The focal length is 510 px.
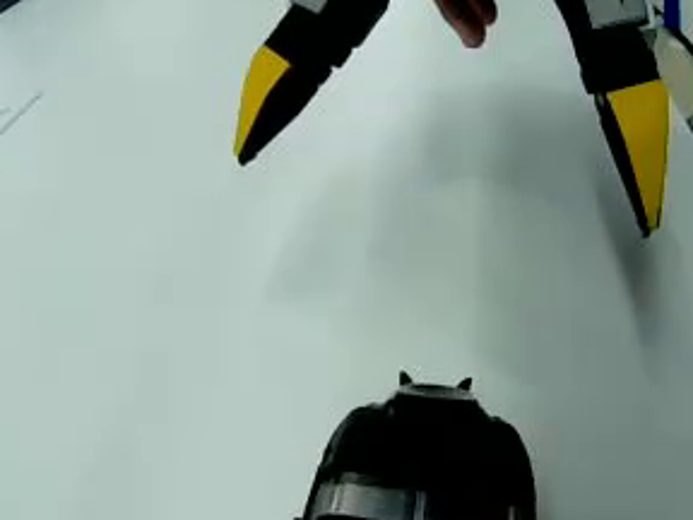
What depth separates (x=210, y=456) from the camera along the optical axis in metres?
0.171

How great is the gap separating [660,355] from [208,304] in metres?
0.196

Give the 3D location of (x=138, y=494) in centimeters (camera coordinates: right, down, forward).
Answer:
(-7.8, 8.3, 16.1)

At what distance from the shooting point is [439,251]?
0.229 metres

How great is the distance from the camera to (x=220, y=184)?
0.282 meters

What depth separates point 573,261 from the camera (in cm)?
21.8

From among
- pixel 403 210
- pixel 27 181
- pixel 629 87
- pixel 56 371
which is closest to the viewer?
pixel 629 87

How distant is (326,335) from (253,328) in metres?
0.031

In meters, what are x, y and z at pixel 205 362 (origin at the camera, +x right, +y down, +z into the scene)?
(-0.058, 0.040, 0.200)

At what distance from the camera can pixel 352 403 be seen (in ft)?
0.597

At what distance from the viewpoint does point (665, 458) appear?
0.148 metres

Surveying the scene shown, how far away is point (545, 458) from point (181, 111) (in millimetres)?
322

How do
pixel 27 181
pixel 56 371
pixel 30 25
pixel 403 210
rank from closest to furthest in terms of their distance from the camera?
pixel 56 371 < pixel 403 210 < pixel 27 181 < pixel 30 25

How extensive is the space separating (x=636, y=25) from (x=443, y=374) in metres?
0.145

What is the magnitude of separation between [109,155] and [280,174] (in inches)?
5.33

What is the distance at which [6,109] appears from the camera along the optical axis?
0.429 meters

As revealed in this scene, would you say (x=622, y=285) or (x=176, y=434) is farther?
(x=622, y=285)

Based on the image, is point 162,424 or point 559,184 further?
point 559,184

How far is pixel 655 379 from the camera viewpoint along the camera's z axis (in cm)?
17.2

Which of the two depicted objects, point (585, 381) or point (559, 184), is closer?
point (585, 381)

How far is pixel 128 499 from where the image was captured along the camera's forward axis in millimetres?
160

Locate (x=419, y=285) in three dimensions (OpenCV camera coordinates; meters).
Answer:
(0.031, 0.011, 0.217)

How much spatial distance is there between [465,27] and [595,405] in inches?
6.97
